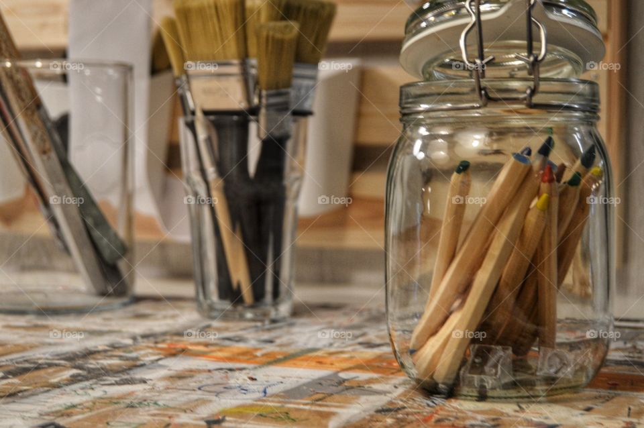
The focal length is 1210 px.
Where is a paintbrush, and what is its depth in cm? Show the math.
Location: (196, 182)
Edge pixels: (168, 17), (220, 298)
Span in pixels = √((220 - 168)² + (298 - 17)²) = 286 px
Real span ≈ 16.1 cm
Distance from the camera = focal length · real span / span in pixels = 1210 · 16.1 / 286 = 68.1 cm
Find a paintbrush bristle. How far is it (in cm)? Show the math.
Location: (276, 54)
Edge pixels: (272, 88), (279, 21)
Span in pixels = √((279 - 272)² + (88 - 21)²) = 67 px
Real span ≈ 3.6 cm
Distance from the camera = focal length · real span / span in pixels = 1210 · 3.6 / 67 = 65.0 cm
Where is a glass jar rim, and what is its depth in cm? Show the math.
Location: (502, 92)
Edge pixels: (401, 96), (598, 93)
Span in pixels = √((598 - 401)² + (96 - 93)²) = 197 px
Real span ≈ 8.4 cm
Distance from the camera = focal length · real span / span in pixels = 1210 · 8.4 / 197 = 51.6 cm
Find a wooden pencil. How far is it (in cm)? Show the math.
Location: (486, 281)
Edge pixels: (439, 382), (532, 176)
Span in pixels = √((532 - 439)² + (382 - 176)²) = 226 px
Real span ≈ 9.4 cm
Distance from the camera = focal length · real span / span in pixels = 1210 · 9.4 / 226 = 50.3 cm
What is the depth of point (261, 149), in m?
0.67
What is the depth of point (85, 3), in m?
0.81
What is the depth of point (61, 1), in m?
0.83
